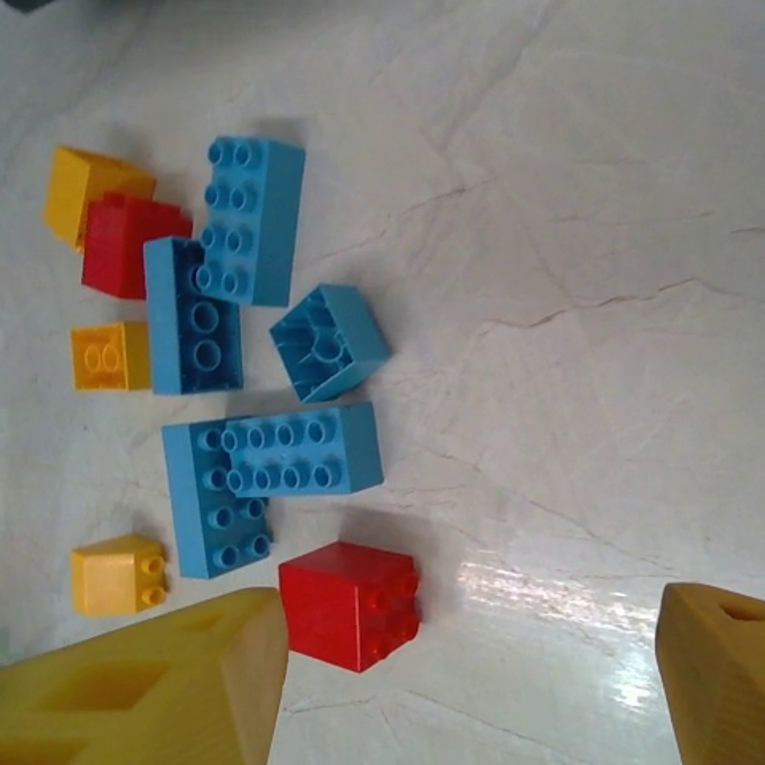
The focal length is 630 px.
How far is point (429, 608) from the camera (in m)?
0.231
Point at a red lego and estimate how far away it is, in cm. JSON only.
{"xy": [348, 593], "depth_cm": 20.9}
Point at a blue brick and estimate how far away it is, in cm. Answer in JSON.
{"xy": [192, 327], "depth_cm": 25.9}
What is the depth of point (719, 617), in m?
0.078
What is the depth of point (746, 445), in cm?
17.0
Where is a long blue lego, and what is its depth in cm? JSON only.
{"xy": [252, 195], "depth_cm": 23.6}
